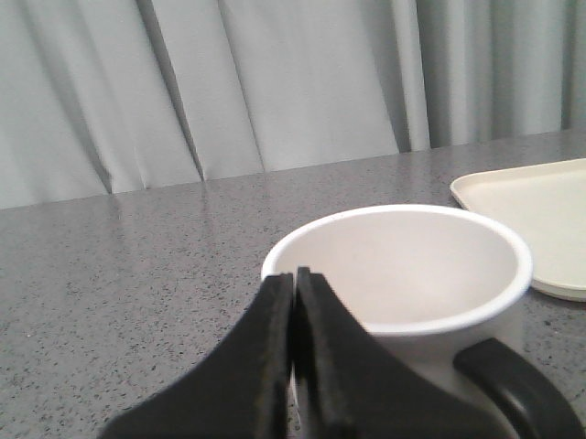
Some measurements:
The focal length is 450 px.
What's the camera depth reading for the point at [410, 341]? Reply in plain English.
Answer:
The camera sees the point at [410, 341] at a depth of 4.9 inches.
The black handle at [513, 389] — depth? Reply in plain English.
Answer:
From the lens, the black handle at [513, 389] is about 4.6 inches away.
Would you say the white mug at [412, 265] or the plate at [540, 210] is farther from the camera? Reply in plain English.
Answer:
When the white mug at [412, 265] and the plate at [540, 210] are compared by camera distance, the farther is the plate.
What's the depth to the point at [473, 54]? Reply in plain English.
Answer:
The depth of the point at [473, 54] is 23.6 inches.
Need the closer of the point at [279, 325] and the point at [43, 363] to the camera. Reply in plain English.
Answer:
Of the point at [279, 325] and the point at [43, 363], the one in front from the camera's view is the point at [279, 325].
From the camera's viewpoint, is the point at [456, 228] closer in than the point at [425, 337]? Write 1 for yes and 0 for no.
Answer:
0
